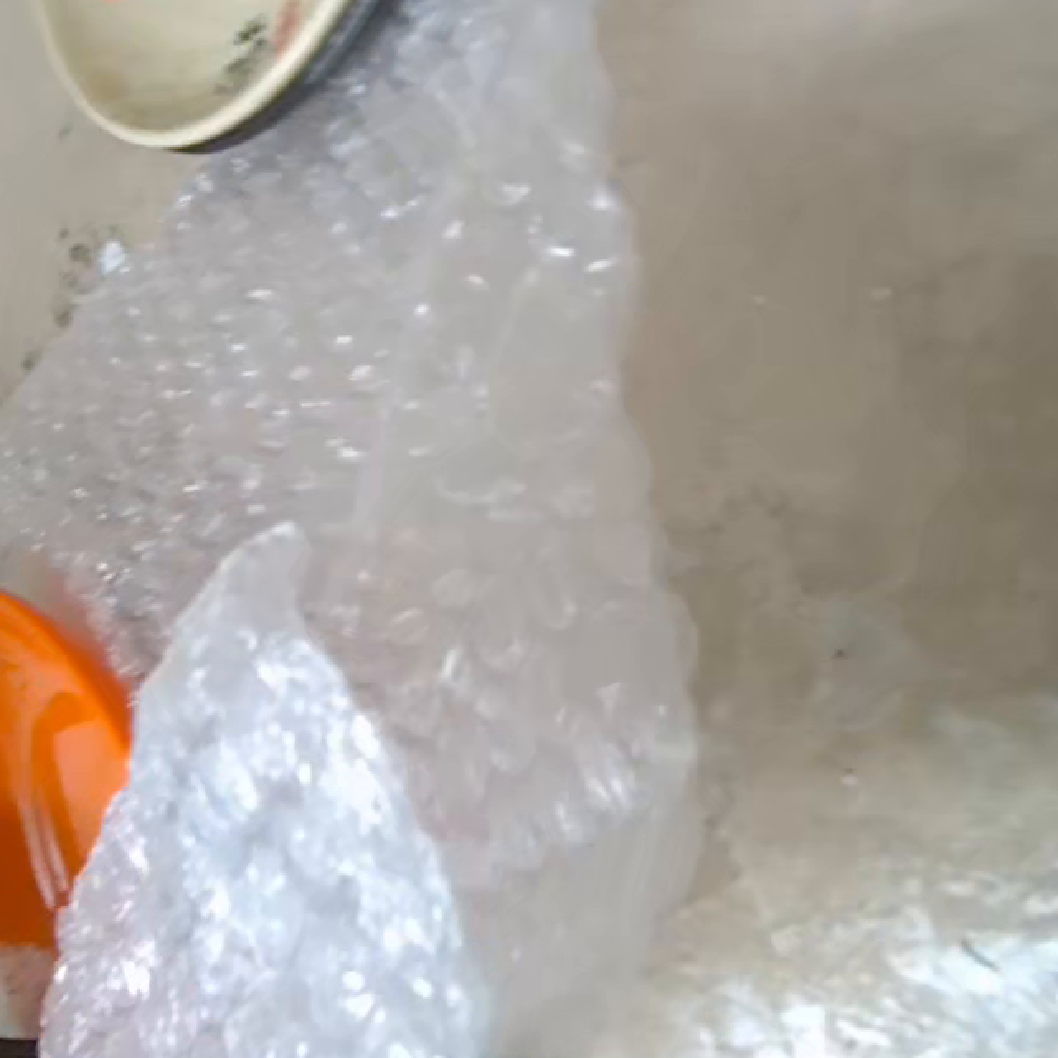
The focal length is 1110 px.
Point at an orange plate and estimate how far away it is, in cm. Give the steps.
Pixel: (20, 699)
Edge pixels: (25, 604), (41, 950)
Apparent size = √((41 - 25)² + (950 - 604)²) = 346 px
Real size ≈ 9.1 cm
Depth = focal length · real size / apparent size = 1110 · 9.1 / 346 = 29.2 cm
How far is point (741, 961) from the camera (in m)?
0.164
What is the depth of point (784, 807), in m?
0.158
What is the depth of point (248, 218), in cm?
24.8
